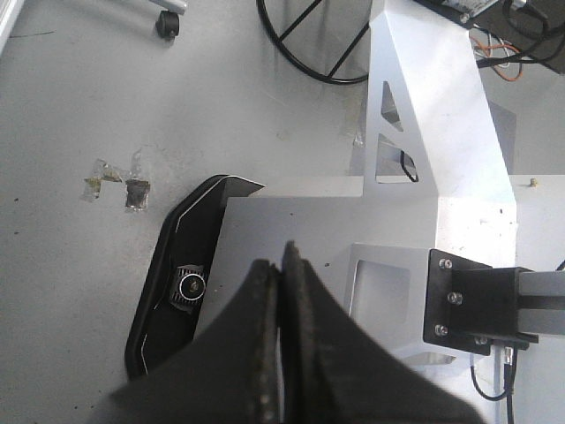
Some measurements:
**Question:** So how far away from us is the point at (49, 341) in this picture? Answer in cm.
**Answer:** 88.2cm

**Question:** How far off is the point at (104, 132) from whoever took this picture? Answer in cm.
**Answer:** 100.7cm

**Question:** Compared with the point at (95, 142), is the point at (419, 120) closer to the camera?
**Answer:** Yes

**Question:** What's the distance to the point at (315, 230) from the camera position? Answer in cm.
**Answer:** 64.8cm

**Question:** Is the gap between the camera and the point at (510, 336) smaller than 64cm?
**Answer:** Yes

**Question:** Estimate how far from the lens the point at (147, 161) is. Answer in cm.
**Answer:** 103.7cm

